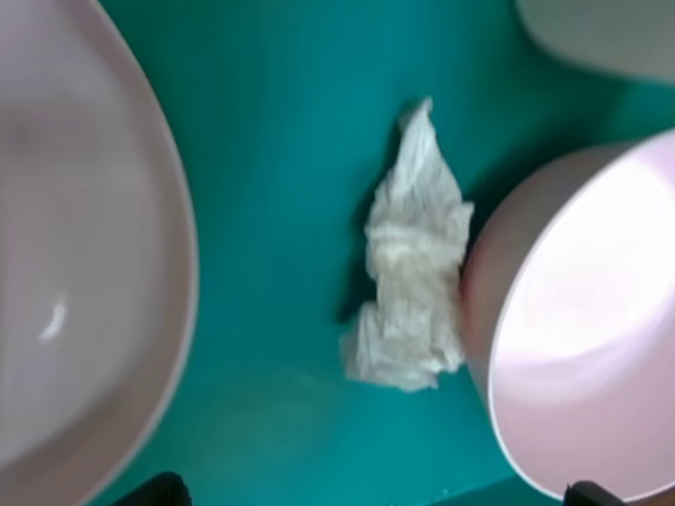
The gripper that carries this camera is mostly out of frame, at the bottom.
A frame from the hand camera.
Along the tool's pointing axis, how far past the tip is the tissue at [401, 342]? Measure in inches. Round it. Approximately 3 inches.
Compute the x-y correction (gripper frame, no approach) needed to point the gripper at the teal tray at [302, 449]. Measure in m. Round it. It's 0.03 meters to the left and 0.06 meters down in the gripper's frame.
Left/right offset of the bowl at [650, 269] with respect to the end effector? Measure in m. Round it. Just about 0.10 meters to the right.
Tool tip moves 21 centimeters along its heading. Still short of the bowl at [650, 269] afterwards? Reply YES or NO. NO
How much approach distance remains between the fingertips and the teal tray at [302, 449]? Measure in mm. Estimated 83 millimeters.
